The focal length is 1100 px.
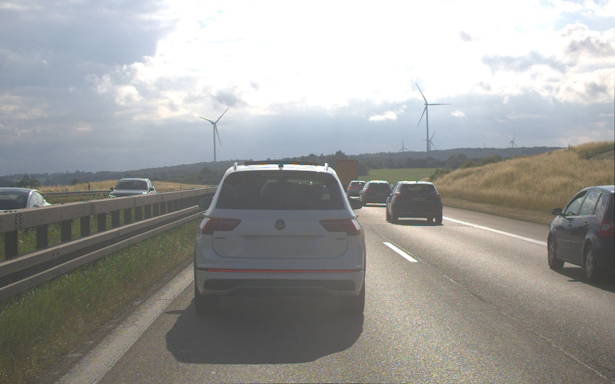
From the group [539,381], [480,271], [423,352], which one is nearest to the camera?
[539,381]

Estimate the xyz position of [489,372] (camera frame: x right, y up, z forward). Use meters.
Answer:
(1.45, -1.44, 8.63)

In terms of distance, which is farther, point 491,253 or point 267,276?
point 491,253

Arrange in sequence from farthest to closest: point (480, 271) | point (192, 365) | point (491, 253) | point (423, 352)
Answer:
point (491, 253) → point (480, 271) → point (423, 352) → point (192, 365)

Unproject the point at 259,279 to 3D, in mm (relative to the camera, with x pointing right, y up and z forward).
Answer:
(-450, -887, 10678)

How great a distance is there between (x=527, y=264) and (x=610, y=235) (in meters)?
3.89

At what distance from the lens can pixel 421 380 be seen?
8266 mm

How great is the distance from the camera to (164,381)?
26.8ft

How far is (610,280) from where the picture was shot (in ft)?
51.0

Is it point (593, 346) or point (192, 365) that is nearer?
point (192, 365)

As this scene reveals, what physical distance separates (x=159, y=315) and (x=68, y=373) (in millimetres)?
3338

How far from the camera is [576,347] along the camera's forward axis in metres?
10.0

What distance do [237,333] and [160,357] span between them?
1.64m

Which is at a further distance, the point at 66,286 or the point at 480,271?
the point at 480,271

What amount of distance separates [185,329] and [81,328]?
109 centimetres

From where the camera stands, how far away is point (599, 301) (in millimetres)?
13610

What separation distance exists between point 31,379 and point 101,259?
5.46 metres

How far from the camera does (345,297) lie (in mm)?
10716

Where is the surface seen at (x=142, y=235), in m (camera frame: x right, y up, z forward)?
(-2.59, -0.74, 17.46)

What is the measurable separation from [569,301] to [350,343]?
4516mm

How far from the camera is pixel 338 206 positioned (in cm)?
1083

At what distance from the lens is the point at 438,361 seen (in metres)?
9.12

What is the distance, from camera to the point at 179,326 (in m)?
11.0
